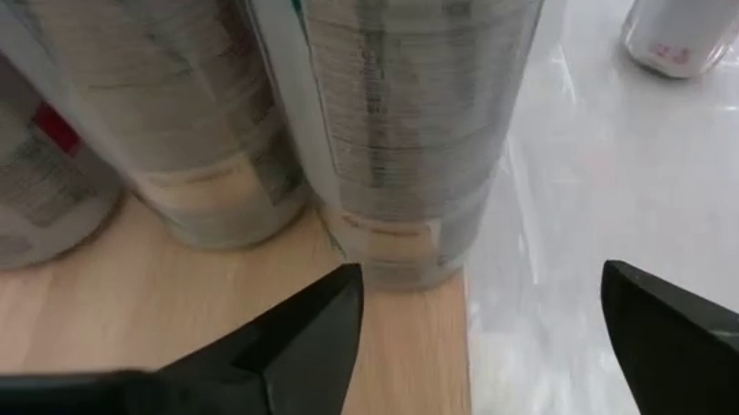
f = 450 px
Prompt: Which way should the gripper move sideways to bump into the silver can at pixel (59, 186), right or left, from the camera's view?
Response: left

Prompt: Suppose the frame were flipped horizontally; would the Diet Coke can at pixel (696, 3) then be rightward of the silver can at pixel (59, 186)?
Response: no

Prompt: Would a rightward sideways sweep of the gripper, in the camera's view, be the direction that could clip the Diet Coke can at pixel (696, 3)?
Response: yes

Prompt: When handing tools across in bottom-to-top image order, which of the silver can at pixel (59, 186) or the Diet Coke can at pixel (696, 3) passes over first?
Response: the silver can

